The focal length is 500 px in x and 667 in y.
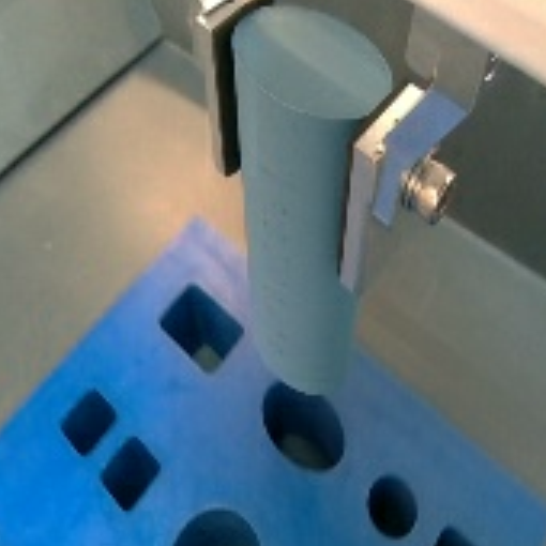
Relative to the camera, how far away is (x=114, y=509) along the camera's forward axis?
0.746 ft

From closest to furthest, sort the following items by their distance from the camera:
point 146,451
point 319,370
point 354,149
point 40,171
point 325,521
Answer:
point 354,149 < point 319,370 < point 325,521 < point 146,451 < point 40,171

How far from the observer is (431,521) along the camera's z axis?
0.717ft

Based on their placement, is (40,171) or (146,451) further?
(40,171)

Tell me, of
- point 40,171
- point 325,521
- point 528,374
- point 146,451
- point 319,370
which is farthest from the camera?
point 40,171

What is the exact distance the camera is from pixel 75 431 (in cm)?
25.9

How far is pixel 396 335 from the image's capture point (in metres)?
0.324

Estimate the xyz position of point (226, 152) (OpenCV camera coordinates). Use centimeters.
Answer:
(-1.3, -2.6, 14.7)

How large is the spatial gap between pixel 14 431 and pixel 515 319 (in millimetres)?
302

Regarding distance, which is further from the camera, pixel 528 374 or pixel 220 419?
pixel 528 374

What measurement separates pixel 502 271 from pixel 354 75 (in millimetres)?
265

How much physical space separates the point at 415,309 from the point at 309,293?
0.665 feet

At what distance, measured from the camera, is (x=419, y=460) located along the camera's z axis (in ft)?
0.763

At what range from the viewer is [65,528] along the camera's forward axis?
22.4 cm

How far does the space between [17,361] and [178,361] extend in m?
0.133

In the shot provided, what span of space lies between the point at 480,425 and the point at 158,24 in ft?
1.296

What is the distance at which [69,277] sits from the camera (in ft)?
1.175

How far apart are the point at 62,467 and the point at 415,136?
20.6 centimetres

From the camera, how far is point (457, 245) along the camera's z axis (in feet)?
1.174

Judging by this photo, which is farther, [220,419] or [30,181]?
[30,181]

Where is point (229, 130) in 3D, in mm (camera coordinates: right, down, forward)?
(-12, -30, 144)

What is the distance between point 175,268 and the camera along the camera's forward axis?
0.295 meters

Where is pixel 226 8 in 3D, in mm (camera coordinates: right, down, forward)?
(-12, -51, 131)
